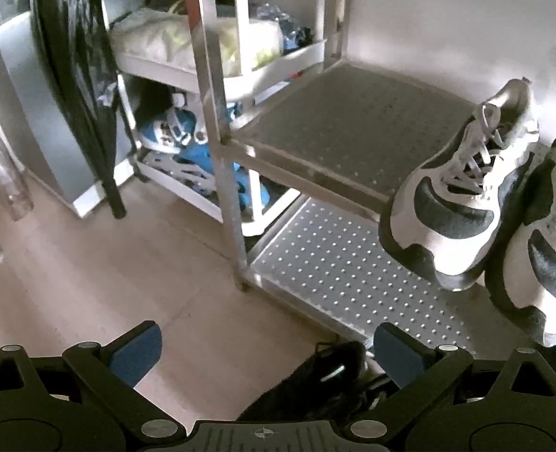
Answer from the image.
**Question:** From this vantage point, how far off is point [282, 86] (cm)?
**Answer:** Roughly 46.7 centimeters from the viewpoint.

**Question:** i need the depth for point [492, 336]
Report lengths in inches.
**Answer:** Depth: 19.5 inches.

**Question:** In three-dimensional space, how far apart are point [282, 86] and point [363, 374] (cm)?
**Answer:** I get 41.2 centimeters.

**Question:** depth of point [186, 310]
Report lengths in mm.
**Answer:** About 594 millimeters.

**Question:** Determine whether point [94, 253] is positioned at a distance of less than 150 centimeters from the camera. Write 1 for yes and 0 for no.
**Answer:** 1

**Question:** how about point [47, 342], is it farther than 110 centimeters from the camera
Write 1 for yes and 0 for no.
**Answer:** 0

